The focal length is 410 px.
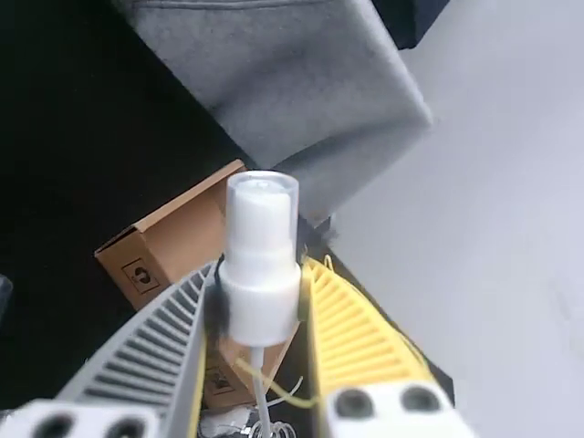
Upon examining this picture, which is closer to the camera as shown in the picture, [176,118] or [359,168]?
[176,118]

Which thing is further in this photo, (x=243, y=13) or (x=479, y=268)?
(x=479, y=268)

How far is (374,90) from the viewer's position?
18.11 inches

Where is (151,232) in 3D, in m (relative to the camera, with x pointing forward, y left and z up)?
(0.351, 0.110, -0.015)

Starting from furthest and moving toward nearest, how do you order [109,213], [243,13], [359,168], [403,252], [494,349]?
[403,252]
[494,349]
[359,168]
[243,13]
[109,213]

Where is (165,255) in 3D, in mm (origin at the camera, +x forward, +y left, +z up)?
(353, 98, -34)

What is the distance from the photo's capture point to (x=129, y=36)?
44.8 centimetres

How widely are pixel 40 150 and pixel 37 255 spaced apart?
0.083 metres

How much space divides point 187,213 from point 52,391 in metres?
0.189

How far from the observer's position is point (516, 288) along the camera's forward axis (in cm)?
74.7

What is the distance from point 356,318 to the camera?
0.338 feet

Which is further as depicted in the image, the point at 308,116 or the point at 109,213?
the point at 308,116

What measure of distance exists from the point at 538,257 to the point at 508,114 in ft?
0.898

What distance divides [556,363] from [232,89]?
0.673 m

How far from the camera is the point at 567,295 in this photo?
690mm

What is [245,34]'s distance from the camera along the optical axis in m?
0.463

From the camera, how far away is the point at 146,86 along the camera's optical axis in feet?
1.420

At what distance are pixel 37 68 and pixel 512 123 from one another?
77.8cm

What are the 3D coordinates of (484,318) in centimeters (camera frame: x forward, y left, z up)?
(77.7, -37.9, -19.2)

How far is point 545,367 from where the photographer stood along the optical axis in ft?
2.278

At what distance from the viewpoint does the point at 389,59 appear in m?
0.424

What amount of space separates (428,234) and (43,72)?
2.457 ft

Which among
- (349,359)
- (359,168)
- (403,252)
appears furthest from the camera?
(403,252)
